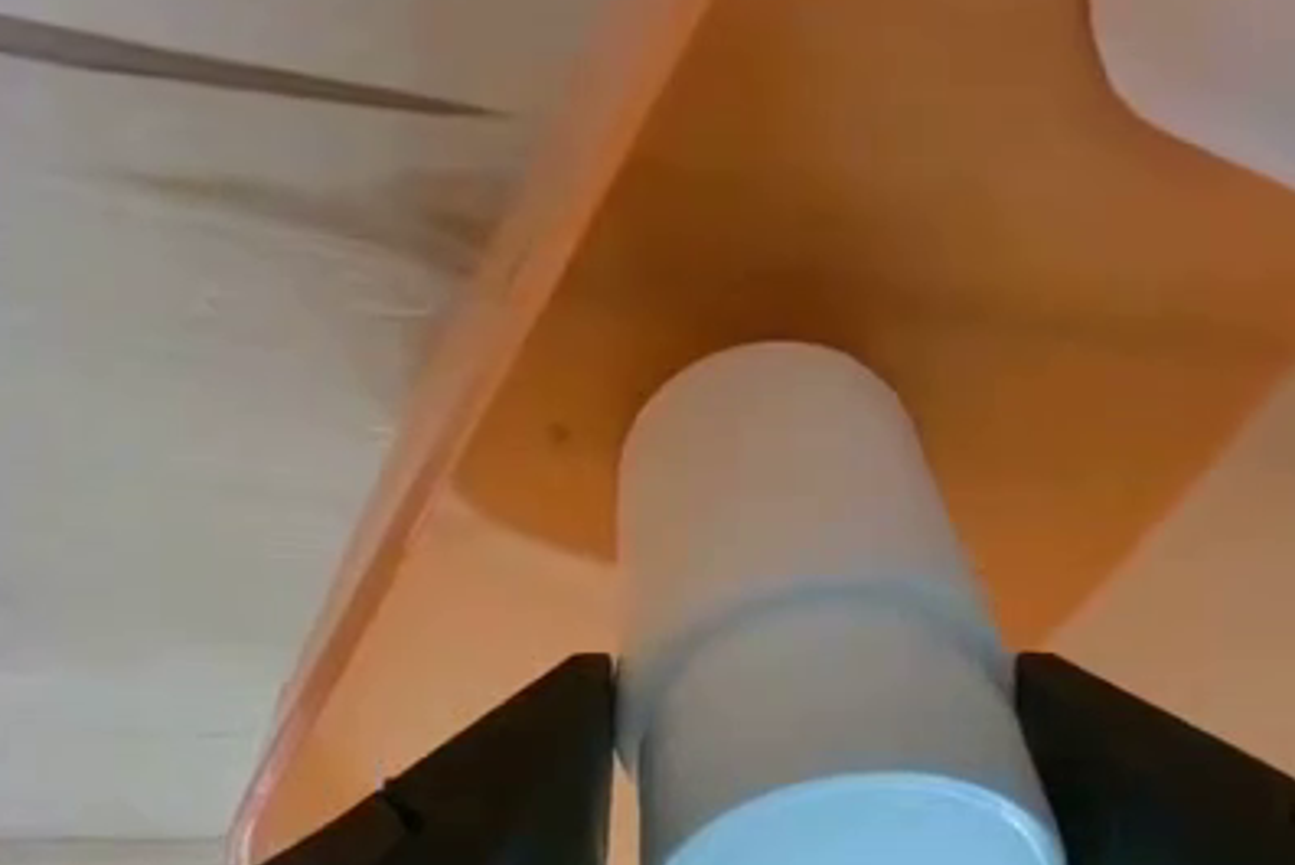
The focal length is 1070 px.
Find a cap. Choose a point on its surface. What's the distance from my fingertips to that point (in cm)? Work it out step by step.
Where the fingertips would meet: at (833, 709), depth ~ 10.9 cm
Cap: at (680, 778), depth ~ 8.6 cm
Forward = object depth - fingertip depth = 8.6 - 10.9 = -2.3 cm
Right of the fingertips ~ -1.5 cm
Down from the fingertips ~ 0.2 cm
Distance = sqrt(forward**2 + right**2 + down**2) = sqrt((-2.3)**2 + (-1.5)**2 + 0.2**2) = 2.8 cm
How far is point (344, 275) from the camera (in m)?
0.126
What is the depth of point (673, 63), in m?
0.119
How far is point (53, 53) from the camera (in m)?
0.107
